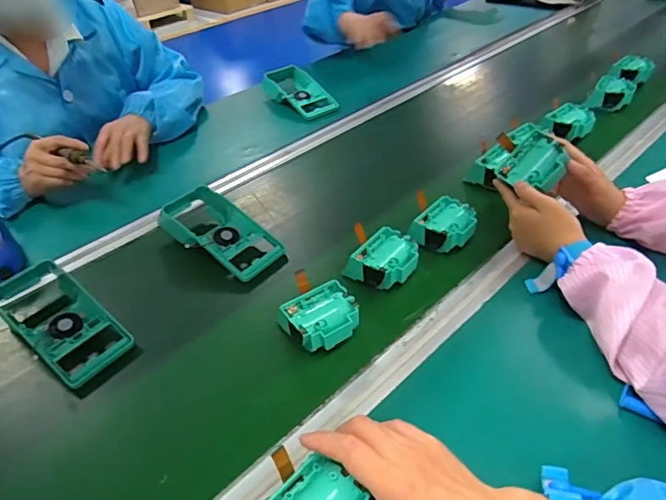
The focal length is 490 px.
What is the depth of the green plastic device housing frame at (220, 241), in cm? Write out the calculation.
Opposite edges: (175, 200), (264, 270)
True size ≈ 16.0 cm
Size in pixels = √((264 − 175)² + (270 − 200)²) = 113 px
Distance = focal length × true size / size in pixels = 490 × 16.0 / 113 = 69.4 cm
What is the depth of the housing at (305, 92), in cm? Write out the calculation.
Opposite edges: (266, 72), (335, 111)
True size ≈ 17.0 cm
Size in pixels = √((335 − 266)² + (111 − 72)²) = 79 px
Distance = focal length × true size / size in pixels = 490 × 17.0 / 79 = 105.4 cm
